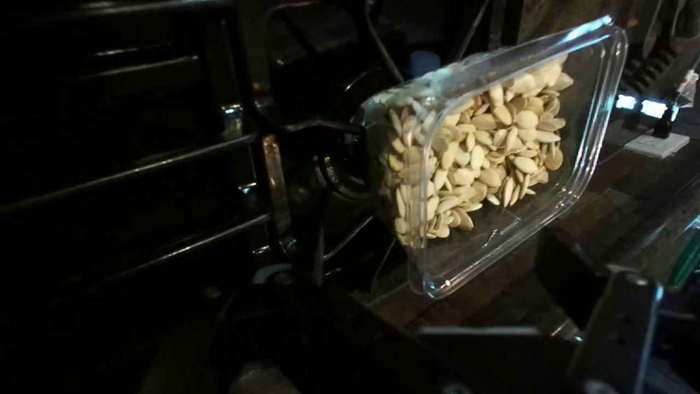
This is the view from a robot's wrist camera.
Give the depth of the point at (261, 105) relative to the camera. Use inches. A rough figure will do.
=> 9 in
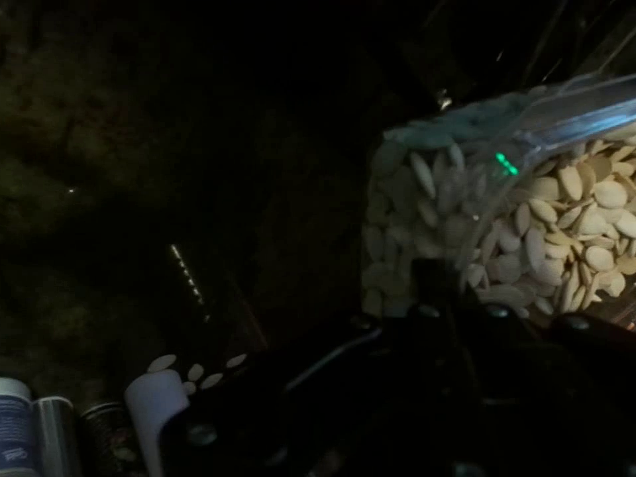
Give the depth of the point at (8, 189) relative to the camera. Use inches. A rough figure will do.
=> 10 in
